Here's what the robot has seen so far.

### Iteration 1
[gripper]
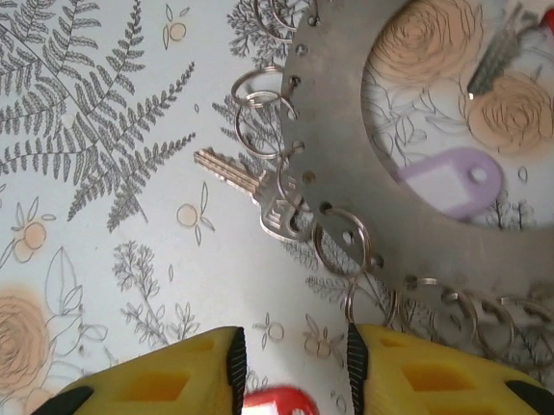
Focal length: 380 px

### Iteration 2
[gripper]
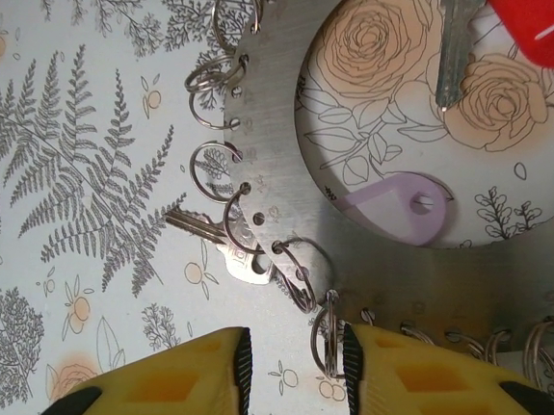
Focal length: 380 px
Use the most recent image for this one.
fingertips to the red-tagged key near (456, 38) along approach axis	47 millimetres
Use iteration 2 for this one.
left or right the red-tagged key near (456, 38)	right
